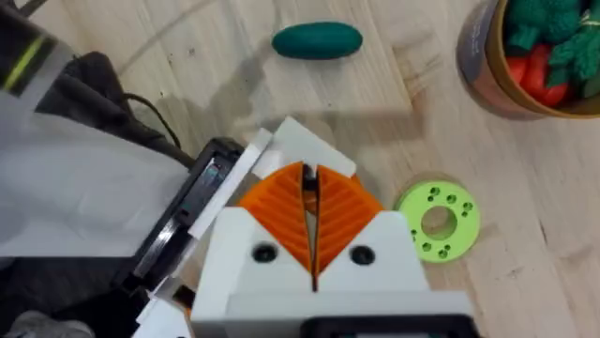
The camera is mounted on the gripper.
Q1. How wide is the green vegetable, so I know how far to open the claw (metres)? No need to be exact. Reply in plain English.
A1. Just about 0.04 m.

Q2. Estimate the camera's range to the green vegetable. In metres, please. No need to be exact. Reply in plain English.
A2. That's 0.33 m.

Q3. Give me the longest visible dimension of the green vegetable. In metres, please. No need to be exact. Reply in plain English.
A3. 0.09 m or so.

